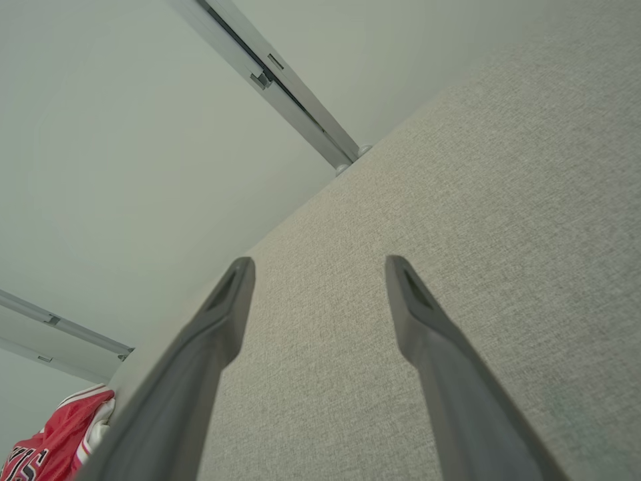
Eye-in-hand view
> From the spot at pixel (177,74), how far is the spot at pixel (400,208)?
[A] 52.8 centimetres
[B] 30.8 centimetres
A
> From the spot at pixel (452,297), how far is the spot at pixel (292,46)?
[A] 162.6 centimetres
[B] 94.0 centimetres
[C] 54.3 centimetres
C
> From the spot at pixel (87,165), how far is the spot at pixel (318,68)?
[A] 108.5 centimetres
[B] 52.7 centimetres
B
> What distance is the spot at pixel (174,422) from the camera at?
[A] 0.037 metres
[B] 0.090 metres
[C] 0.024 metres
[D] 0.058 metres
D
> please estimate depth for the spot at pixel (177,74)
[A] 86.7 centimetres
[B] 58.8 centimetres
B
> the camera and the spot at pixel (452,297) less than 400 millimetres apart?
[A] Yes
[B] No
A
